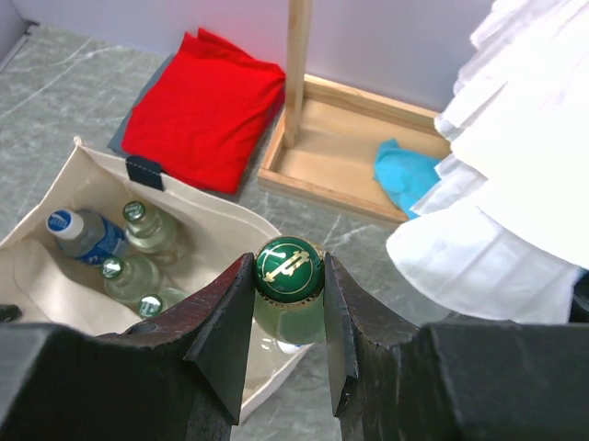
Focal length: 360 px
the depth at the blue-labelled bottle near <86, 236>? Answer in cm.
41.7 centimetres

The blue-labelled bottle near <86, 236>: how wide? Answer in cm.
5.9 centimetres

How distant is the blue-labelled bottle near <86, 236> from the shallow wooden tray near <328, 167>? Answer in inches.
16.0 inches

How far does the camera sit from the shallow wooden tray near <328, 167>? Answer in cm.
66.9 centimetres

